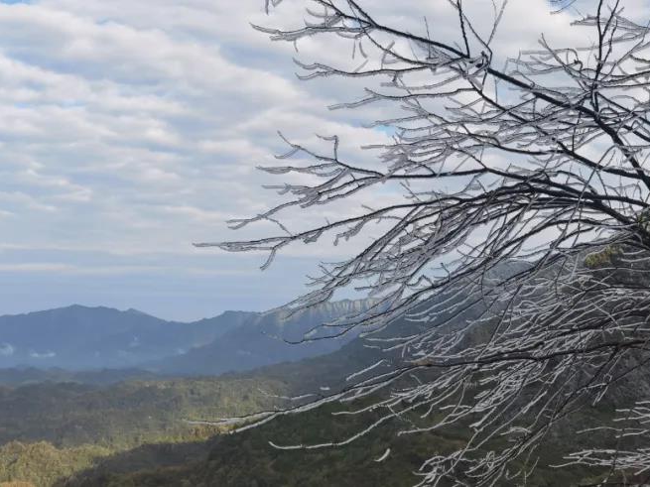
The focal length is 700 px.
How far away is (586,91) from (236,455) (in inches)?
1514

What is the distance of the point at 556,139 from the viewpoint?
3.23 m

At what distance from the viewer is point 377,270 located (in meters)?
3.50

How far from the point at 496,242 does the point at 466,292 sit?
45cm

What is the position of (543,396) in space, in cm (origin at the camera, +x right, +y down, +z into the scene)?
(137, 96, 430)

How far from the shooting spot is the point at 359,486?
86.1 feet

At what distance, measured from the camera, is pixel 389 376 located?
3.37 meters

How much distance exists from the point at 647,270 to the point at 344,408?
116ft

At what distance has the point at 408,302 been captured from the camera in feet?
11.8

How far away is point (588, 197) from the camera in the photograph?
3.53 metres

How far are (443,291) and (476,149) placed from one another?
2.51 feet

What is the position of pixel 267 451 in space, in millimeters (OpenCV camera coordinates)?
(-3000, 11018, 37407)

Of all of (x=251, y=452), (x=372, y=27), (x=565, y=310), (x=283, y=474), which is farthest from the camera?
(x=251, y=452)

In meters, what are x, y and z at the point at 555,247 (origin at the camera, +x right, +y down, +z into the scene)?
(1.09, 0.02, 3.26)

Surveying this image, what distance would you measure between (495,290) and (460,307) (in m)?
0.40

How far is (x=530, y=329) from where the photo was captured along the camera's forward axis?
393 centimetres

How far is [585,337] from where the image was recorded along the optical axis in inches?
159

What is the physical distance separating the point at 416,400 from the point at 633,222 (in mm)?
1864

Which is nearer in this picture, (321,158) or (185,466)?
(321,158)

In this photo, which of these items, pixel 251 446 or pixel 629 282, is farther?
pixel 251 446

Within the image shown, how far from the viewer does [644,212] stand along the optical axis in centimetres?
345

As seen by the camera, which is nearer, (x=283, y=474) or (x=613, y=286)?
(x=613, y=286)

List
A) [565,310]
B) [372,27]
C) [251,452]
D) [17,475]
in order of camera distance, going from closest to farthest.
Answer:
[372,27], [565,310], [251,452], [17,475]
